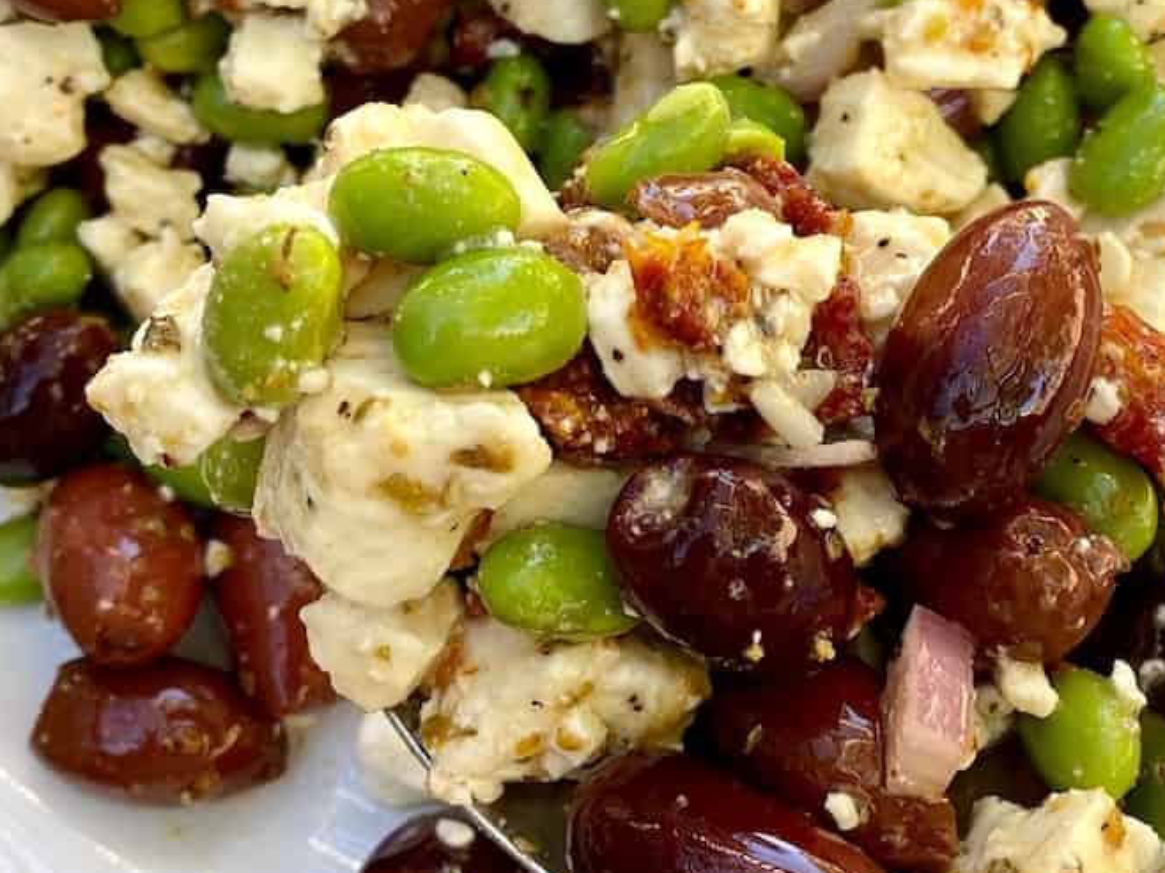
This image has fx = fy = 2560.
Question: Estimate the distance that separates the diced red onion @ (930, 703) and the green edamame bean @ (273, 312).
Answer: approx. 0.055 m

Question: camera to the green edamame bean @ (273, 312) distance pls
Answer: approx. 0.172 m

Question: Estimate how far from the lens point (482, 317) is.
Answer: approx. 0.171 m

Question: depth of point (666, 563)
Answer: approx. 0.176 m

